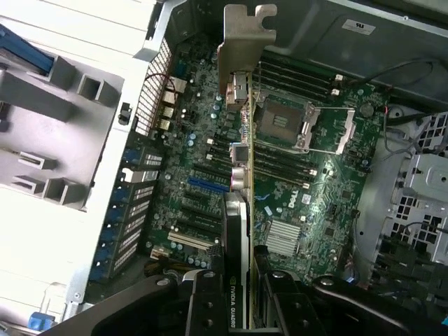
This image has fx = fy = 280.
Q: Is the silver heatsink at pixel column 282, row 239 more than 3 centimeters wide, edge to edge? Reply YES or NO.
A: YES
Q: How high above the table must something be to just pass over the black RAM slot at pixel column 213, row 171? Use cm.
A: The top of the black RAM slot at pixel column 213, row 171 is 2 centimeters above the table.
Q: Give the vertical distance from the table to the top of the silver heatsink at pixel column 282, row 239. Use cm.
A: The top of the silver heatsink at pixel column 282, row 239 is 2 centimeters above the table.
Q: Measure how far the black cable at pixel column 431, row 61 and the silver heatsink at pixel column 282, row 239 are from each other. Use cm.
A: The silver heatsink at pixel column 282, row 239 lies at a distance from the black cable at pixel column 431, row 61 of about 28 centimeters.
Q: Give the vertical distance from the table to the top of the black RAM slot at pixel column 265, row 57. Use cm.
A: The top of the black RAM slot at pixel column 265, row 57 is 2 centimeters above the table.
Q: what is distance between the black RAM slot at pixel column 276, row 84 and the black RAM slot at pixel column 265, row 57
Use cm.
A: A string stretched from the black RAM slot at pixel column 276, row 84 to the black RAM slot at pixel column 265, row 57 would measure 4 centimeters.
